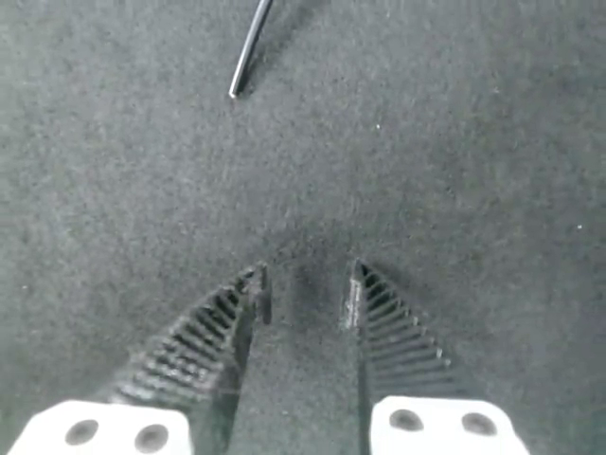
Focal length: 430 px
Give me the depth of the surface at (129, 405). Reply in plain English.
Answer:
The depth of the surface at (129, 405) is 3.0 in.
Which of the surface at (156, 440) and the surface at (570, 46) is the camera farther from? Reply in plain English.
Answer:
Between the surface at (156, 440) and the surface at (570, 46), the one lying at greater depth is the surface at (570, 46).
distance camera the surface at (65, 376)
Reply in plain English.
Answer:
From where the picture was taken, the surface at (65, 376) is about 5.8 in away.
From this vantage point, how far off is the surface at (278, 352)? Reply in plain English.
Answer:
The picture puts the surface at (278, 352) at a depth of 5.6 in.
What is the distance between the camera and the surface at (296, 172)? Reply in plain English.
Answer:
The surface at (296, 172) has a depth from the camera of 5.2 in.
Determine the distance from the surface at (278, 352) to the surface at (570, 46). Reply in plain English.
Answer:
The segment joining the surface at (278, 352) and the surface at (570, 46) has a length of 5.0 in.
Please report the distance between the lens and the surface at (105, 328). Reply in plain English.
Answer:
Looking through the camera, the surface at (105, 328) is about 5.7 in away.
